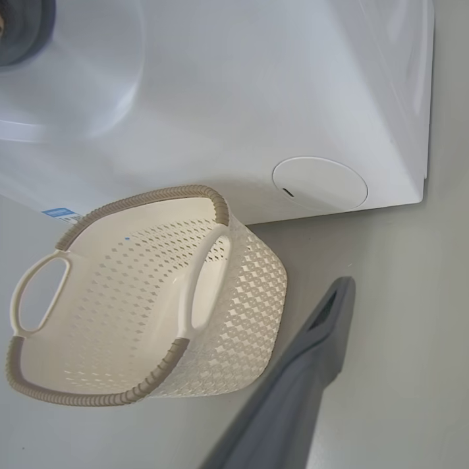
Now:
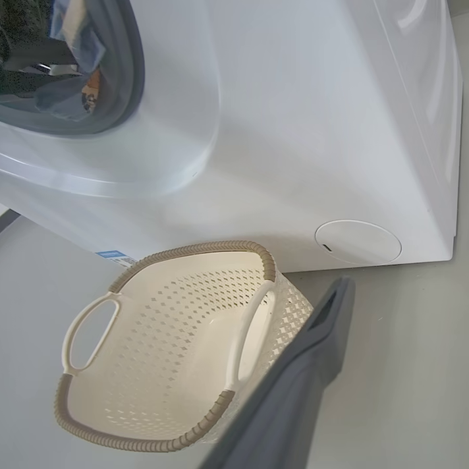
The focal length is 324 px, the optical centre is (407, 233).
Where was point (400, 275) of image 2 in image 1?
[370, 222]
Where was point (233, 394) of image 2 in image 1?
[187, 341]
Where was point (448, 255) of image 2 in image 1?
[418, 198]
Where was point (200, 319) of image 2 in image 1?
[162, 277]
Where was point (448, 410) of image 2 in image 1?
[419, 351]
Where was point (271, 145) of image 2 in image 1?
[204, 65]
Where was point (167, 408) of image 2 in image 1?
[134, 368]
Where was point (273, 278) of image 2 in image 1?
[226, 222]
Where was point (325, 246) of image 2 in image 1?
[286, 191]
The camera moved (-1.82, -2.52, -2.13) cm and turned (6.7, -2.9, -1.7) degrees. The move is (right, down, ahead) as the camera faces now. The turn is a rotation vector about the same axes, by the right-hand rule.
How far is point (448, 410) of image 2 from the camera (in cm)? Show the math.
In image 1: (419, 351)
Lens distortion: small
Without the rotation = (419, 351) rotated by (-6.7, 2.9, 1.7) degrees = (432, 397)
Shift in x = 432 - 448 = -16 px
Pixels from centre = 432 - 407 = 25 px
Depth = (focal length * move right - pixels from centre * move ahead) / shift = (324 * (-1.82) - 25 * (-2.13)) / (-16) = (-589.68 - (-53.25)) / (-16) = -536.43 / (-16) = 33.5 cm
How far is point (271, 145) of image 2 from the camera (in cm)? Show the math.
In image 1: (204, 65)
Lens distortion: too large to triangulate
Estimated depth: about 27.3 cm
